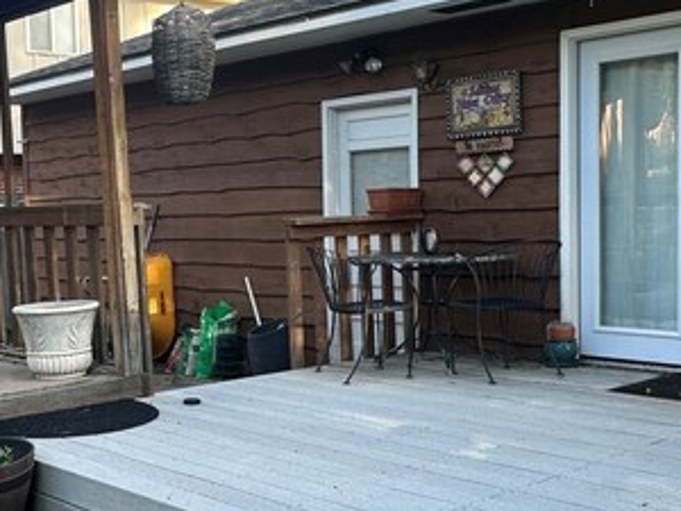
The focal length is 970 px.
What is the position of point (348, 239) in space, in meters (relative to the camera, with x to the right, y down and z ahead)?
(0.04, -0.09, 5.60)

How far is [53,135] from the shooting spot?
8.71 m

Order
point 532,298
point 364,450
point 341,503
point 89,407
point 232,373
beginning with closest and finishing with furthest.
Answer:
point 341,503 < point 364,450 < point 89,407 < point 532,298 < point 232,373

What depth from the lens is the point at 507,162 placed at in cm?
558

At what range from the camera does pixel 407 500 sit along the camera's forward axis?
9.90 feet

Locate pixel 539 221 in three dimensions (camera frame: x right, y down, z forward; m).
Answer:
(1.06, -0.18, 5.50)

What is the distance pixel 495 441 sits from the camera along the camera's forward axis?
12.3 ft

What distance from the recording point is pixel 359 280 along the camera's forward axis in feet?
18.6

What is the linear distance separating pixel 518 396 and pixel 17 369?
2708 millimetres

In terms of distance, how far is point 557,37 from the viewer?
17.6 ft

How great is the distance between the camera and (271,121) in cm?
687

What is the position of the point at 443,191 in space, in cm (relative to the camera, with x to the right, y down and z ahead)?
(60, -37, 592)

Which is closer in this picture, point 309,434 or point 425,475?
point 425,475

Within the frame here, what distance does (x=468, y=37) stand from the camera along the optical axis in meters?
5.70

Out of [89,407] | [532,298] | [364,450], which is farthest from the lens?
[532,298]

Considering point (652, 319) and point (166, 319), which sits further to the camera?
point (166, 319)

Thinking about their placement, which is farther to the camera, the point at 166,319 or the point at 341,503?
the point at 166,319

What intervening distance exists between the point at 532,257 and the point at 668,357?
2.82 feet

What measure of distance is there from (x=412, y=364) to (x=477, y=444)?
162cm

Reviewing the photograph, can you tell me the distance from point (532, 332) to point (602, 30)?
163 cm

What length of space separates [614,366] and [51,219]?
3.11 m

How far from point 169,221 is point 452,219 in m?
2.76

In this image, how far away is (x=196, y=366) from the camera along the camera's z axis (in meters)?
6.84
